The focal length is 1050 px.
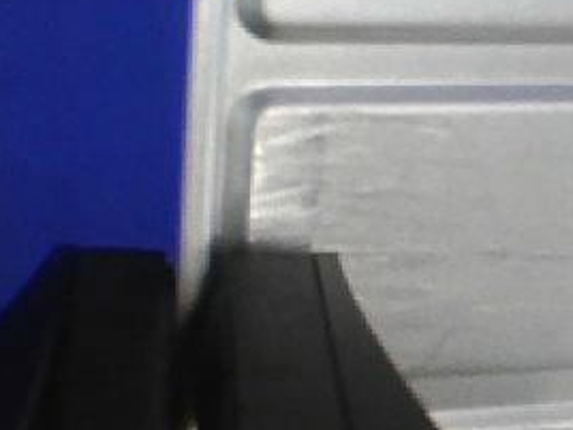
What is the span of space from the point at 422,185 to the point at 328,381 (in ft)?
0.157

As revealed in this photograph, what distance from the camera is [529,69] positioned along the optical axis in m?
0.132

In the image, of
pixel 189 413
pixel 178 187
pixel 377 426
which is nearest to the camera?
pixel 377 426

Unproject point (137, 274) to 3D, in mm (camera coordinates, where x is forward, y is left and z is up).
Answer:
(107, 15, -6)

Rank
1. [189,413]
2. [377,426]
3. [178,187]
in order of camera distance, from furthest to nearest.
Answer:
[178,187]
[189,413]
[377,426]

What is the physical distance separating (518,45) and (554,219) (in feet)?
0.079

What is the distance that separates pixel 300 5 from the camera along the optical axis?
0.120m

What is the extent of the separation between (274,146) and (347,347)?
3.3 cm

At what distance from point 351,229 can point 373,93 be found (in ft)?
0.056

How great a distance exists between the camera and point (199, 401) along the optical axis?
0.105 metres

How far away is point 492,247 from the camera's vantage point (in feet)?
0.457

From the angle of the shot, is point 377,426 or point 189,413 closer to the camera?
point 377,426

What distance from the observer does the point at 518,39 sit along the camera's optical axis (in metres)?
0.130

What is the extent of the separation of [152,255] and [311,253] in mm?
18

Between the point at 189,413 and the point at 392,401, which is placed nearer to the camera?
the point at 392,401

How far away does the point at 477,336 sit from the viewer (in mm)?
143

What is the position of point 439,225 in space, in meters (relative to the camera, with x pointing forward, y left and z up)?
(0.136, -0.019, -0.001)

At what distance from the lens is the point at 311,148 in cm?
12.5

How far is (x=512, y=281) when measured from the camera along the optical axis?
5.59 inches

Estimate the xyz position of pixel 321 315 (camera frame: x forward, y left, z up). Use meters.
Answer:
(0.102, -0.003, -0.009)

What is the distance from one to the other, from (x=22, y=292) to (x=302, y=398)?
31mm

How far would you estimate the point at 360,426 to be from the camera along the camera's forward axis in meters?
0.084
